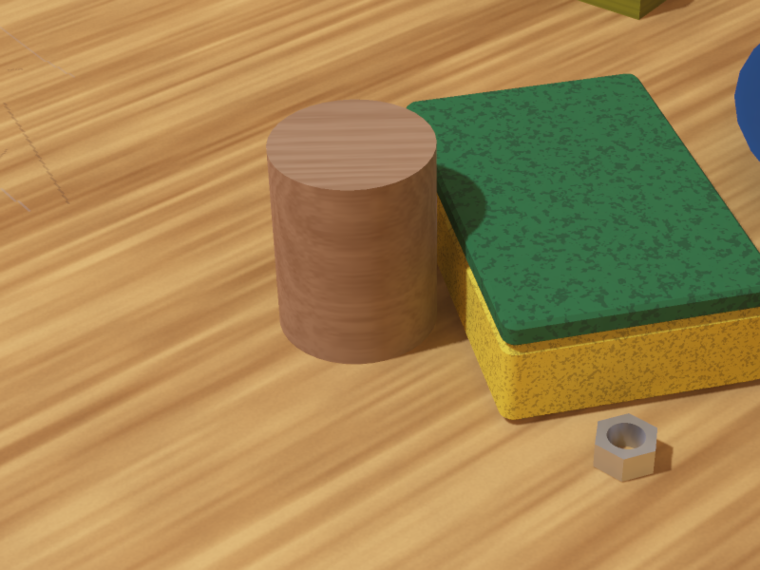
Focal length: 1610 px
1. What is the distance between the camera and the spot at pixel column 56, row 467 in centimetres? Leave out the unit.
35.0
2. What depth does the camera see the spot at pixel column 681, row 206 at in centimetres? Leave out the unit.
37.4
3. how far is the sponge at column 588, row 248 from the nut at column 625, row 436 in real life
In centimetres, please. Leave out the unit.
4.4
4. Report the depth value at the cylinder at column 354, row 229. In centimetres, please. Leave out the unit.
35.3
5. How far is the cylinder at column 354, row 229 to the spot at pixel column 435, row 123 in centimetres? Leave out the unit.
6.4
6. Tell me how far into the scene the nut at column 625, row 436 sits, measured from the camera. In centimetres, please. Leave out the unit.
35.0
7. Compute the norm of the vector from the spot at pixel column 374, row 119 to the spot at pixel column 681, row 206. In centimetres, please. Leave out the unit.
7.4
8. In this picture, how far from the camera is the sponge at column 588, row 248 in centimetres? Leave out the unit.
36.2
